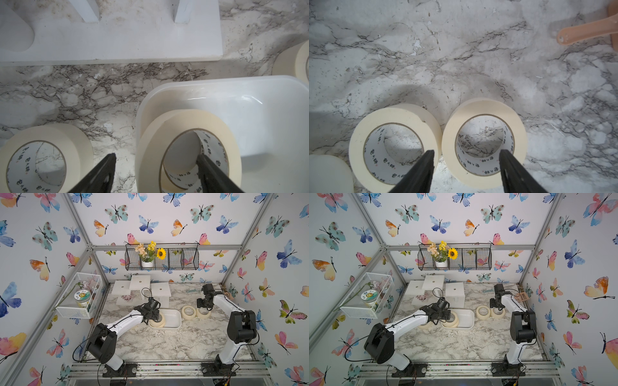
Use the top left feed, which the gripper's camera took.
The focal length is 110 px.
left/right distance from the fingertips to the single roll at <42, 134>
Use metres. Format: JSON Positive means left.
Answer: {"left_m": 0.164}
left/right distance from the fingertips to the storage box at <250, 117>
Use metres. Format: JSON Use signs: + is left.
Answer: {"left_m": -0.176}
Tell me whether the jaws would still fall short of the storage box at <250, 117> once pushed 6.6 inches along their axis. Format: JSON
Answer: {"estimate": false}
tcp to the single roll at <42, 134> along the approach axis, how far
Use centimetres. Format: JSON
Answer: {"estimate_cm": 5.5}
